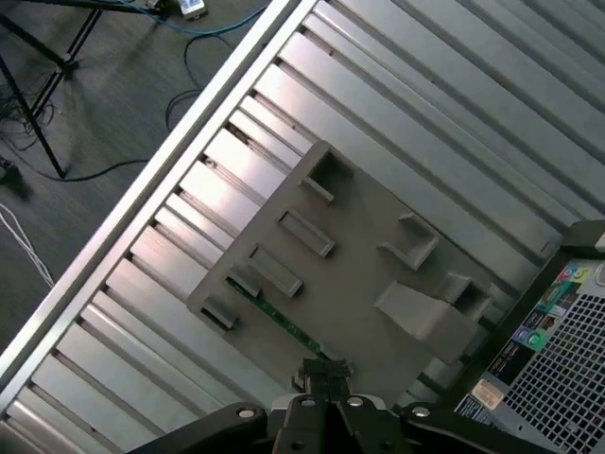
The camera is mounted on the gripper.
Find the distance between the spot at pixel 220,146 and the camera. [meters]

The depth is 0.361m.

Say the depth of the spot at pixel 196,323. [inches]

I'd estimate 14.2in.

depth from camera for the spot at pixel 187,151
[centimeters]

I'd estimate 36.1cm.

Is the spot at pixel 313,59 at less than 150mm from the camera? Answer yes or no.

no

